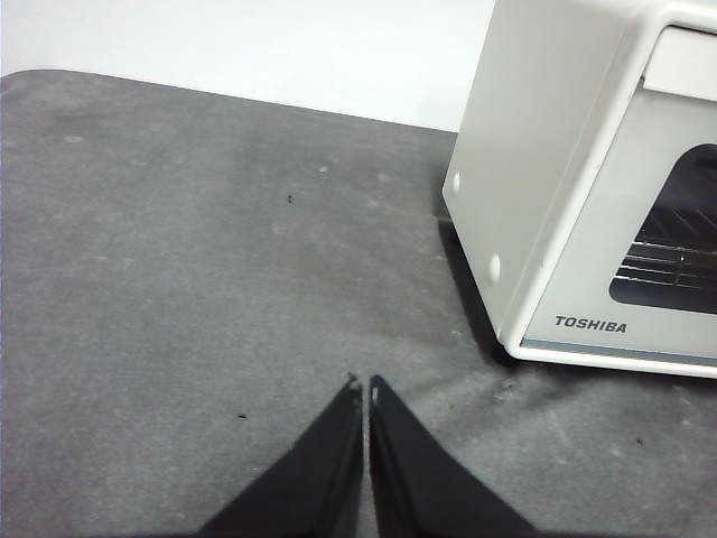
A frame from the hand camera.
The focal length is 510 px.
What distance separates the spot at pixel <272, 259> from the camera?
0.374 m.
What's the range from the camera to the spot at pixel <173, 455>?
It's roughly 0.231 m from the lens.
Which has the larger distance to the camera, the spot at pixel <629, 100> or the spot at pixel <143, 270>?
I'd go with the spot at pixel <143, 270>.
